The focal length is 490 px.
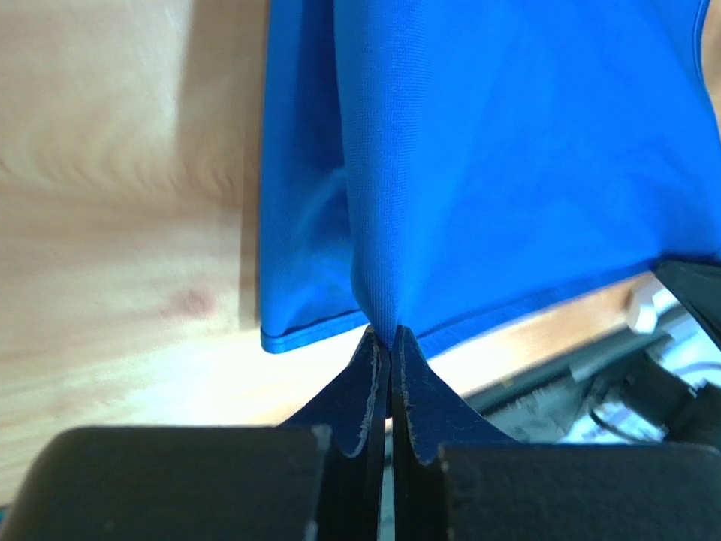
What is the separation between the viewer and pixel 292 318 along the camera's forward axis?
0.194 meters

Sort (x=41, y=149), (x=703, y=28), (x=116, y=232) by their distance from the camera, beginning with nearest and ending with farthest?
(x=41, y=149) → (x=116, y=232) → (x=703, y=28)

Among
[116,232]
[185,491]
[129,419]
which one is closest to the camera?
[185,491]

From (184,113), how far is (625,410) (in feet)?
1.895

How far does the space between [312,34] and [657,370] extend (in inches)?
21.44

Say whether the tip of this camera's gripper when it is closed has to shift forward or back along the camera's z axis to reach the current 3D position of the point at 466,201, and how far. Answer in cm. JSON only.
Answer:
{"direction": "forward", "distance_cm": 5.3}

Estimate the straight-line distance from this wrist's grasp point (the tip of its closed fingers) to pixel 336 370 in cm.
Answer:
9.5

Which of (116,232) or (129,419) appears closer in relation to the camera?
(116,232)

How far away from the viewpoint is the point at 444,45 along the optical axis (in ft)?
0.513

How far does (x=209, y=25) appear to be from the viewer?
131 millimetres

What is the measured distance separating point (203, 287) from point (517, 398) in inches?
12.41

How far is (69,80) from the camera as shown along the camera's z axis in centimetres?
12.0

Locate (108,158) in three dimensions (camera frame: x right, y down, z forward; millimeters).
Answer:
(-67, -30, 134)

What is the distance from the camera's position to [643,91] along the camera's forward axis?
0.232 metres

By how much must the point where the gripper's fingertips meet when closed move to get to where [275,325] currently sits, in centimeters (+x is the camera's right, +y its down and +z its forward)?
(-4.2, 0.1, 4.3)

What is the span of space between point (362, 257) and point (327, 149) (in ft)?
0.160

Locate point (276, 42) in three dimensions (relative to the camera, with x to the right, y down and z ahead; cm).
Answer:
(-2.4, -6.6, 14.3)

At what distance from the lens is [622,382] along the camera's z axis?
0.535 meters

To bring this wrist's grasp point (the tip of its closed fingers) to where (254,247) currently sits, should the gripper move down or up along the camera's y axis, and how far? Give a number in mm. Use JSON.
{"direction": "up", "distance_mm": 28}

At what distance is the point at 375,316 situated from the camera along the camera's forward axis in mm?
139

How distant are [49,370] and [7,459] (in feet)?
0.114

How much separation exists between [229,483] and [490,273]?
0.205 metres

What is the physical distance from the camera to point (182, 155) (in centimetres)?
14.4

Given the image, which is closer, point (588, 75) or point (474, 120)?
point (474, 120)

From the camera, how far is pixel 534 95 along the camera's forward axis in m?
0.200

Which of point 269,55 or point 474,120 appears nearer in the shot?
point 269,55

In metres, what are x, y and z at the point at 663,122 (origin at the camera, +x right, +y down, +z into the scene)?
(0.161, -0.079, 0.248)
